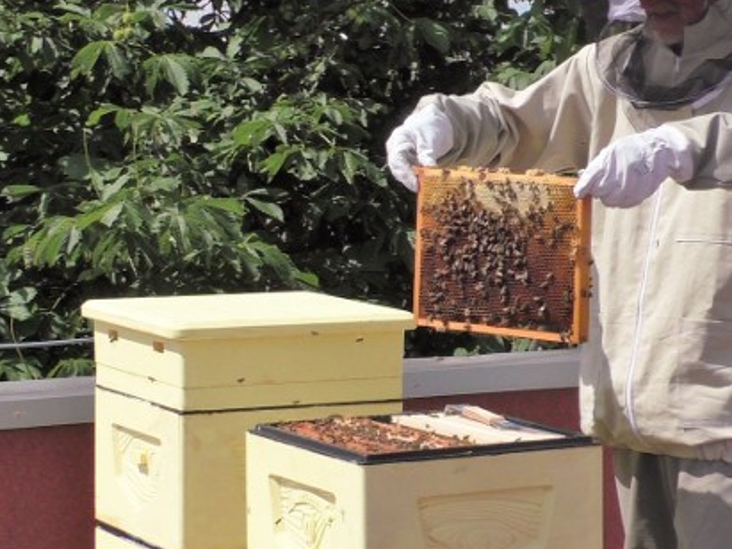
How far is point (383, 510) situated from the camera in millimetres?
2598

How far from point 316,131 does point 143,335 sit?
6.85ft

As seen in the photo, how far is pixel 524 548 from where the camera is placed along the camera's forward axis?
274 cm

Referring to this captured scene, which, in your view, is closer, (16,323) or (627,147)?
(627,147)

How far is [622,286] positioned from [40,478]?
1.48 meters

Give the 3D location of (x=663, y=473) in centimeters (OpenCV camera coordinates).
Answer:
(51, 34, 299)

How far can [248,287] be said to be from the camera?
488 cm

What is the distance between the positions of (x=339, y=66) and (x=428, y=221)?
2436mm

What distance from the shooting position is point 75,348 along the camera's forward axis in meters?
5.19

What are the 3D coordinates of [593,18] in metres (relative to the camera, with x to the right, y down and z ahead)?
(0.41, -0.46, 3.17)

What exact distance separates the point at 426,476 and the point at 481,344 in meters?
2.68

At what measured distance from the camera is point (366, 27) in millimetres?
5515

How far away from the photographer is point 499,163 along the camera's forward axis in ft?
10.7

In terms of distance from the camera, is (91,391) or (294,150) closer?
(91,391)

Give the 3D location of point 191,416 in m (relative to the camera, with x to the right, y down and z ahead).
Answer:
(-0.30, 0.24, 3.02)

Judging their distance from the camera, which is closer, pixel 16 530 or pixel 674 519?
pixel 674 519

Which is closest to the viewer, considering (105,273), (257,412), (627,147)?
(627,147)

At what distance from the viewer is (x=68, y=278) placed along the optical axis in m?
5.26

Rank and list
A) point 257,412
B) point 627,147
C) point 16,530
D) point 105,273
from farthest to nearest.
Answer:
point 105,273 > point 16,530 > point 257,412 > point 627,147

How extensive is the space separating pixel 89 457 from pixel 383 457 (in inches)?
56.3

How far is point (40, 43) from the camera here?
5.47m

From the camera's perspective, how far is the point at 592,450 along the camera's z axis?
9.09 feet

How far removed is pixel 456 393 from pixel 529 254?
3.90 feet
